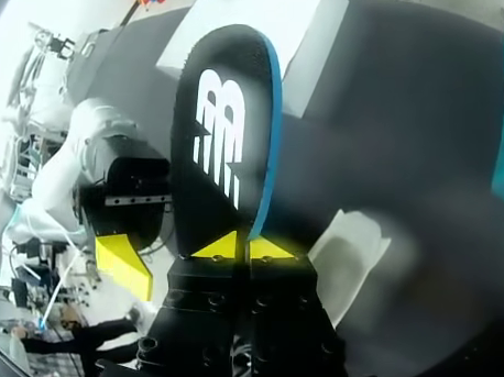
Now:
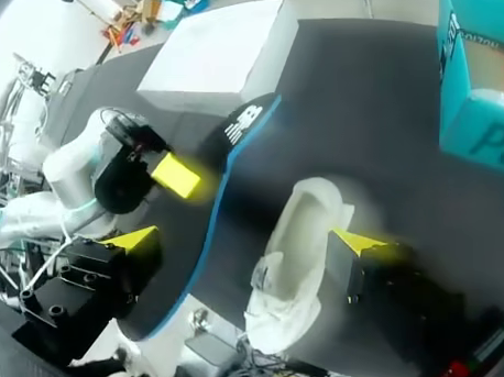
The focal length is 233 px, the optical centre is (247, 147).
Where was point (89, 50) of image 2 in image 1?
[114, 9]
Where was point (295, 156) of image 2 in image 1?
[335, 168]
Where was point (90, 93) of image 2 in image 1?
[111, 61]
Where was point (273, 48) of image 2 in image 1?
[319, 30]
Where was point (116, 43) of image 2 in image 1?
[143, 1]
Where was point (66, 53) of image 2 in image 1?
[89, 13]
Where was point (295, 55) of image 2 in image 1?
[344, 39]
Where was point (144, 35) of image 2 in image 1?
out of view
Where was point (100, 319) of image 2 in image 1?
on the gripper
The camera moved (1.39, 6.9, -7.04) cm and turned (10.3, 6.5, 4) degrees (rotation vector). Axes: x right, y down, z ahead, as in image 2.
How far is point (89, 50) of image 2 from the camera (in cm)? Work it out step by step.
Match in image 1: (114, 9)
Lens distortion: too large to triangulate
Depth by eye ~ 350.7 cm
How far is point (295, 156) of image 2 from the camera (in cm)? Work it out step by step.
Match in image 1: (335, 168)
Lens distortion: too large to triangulate
Depth by eye ~ 41.1 cm
